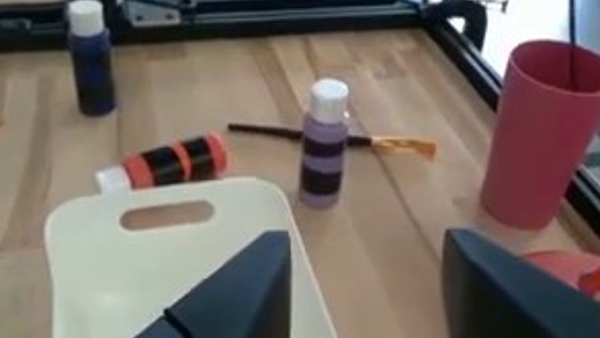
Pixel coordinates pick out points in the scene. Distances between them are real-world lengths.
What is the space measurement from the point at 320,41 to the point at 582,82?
0.321 metres

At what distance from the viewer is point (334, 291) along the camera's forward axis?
1.490ft

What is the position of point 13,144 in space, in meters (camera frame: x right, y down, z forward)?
(-0.237, -0.021, 0.556)

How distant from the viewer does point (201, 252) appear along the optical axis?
435 millimetres

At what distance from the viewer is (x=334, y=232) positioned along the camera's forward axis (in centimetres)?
49.9

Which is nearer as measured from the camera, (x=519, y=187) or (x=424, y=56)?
(x=519, y=187)

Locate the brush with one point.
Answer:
(572, 9)

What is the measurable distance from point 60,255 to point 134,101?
25.9 cm

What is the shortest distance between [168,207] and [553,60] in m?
0.296

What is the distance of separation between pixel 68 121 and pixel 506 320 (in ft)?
1.821

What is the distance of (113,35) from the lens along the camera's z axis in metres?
0.690

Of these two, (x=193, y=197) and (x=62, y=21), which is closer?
(x=193, y=197)

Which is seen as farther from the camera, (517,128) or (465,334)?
(517,128)

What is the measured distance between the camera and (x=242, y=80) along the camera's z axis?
0.657m

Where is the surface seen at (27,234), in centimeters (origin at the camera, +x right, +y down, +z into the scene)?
(-19.2, 4.6, 47.7)

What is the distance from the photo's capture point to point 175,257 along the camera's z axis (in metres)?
0.431

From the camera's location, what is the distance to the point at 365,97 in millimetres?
647

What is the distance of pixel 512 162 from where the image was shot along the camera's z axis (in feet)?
1.594
